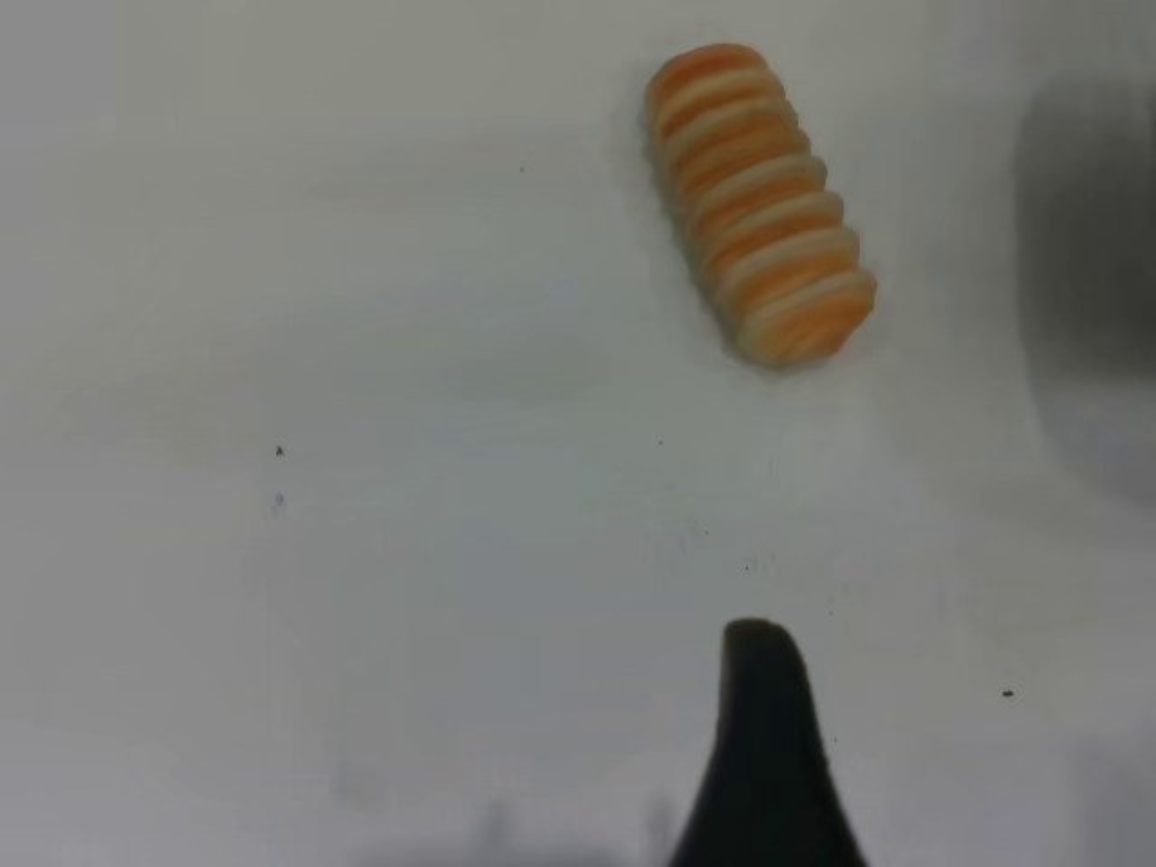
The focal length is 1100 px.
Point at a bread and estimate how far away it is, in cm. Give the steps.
Position in the image: (761, 205)
Opposite edges: (687, 53), (818, 359)
Apparent span = √((818 − 687)² + (359 − 53)²) = 333 px
Physical span ≈ 14.5 cm
Distance from the camera = focal length × physical span / apparent span = 1100 × 14.5 / 333 = 47.9 cm
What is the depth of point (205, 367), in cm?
46.0
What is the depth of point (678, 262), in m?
0.49
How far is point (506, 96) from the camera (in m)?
0.51
